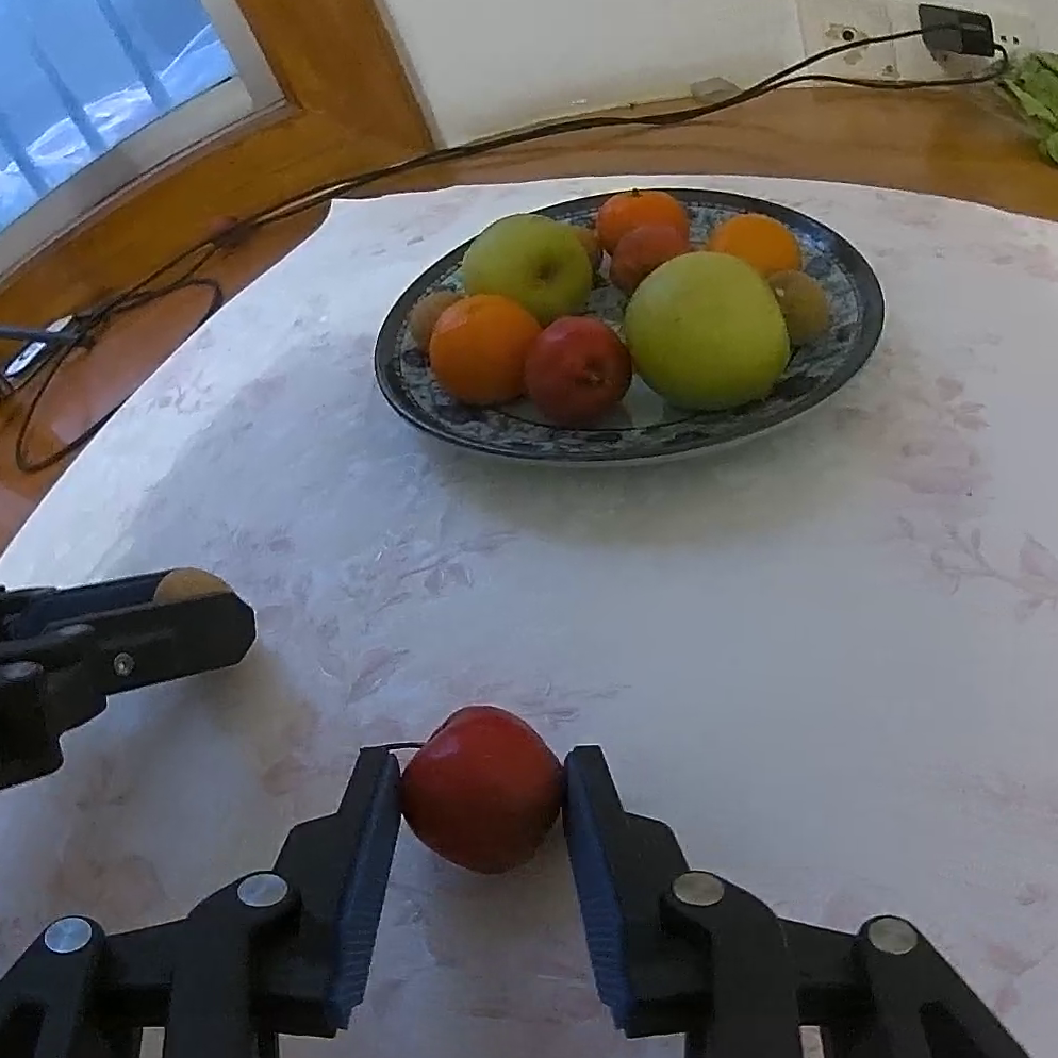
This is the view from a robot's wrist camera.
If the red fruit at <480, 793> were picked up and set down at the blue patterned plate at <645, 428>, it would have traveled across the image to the right.
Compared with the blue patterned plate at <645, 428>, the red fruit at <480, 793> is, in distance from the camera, closer.
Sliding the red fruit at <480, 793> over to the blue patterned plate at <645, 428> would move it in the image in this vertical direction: up.
